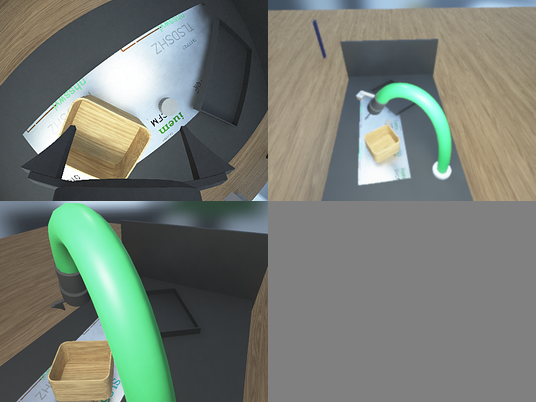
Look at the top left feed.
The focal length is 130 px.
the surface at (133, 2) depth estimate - 11.3 inches
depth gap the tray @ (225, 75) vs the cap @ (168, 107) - 1.8 inches
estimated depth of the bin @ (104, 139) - 12.1 inches
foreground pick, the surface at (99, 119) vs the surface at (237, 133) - The surface at (99, 119)
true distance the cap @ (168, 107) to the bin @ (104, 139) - 6.8 inches
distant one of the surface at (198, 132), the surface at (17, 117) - The surface at (198, 132)
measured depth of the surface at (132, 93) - 12.2 inches
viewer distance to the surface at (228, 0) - 13.5 inches
